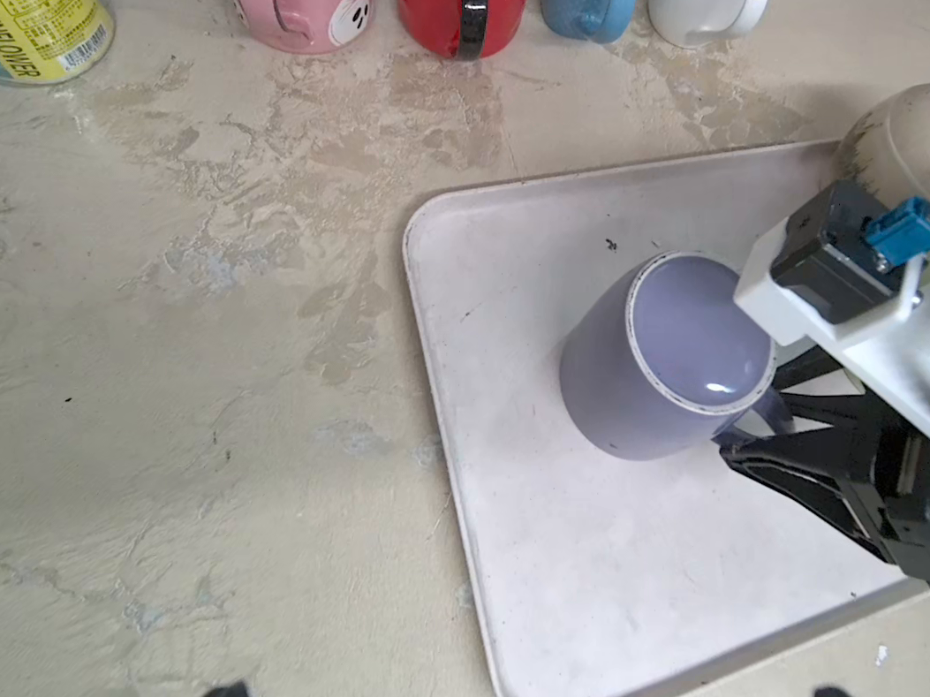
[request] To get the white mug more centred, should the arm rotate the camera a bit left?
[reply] no
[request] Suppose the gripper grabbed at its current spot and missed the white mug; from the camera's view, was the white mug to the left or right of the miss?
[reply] right
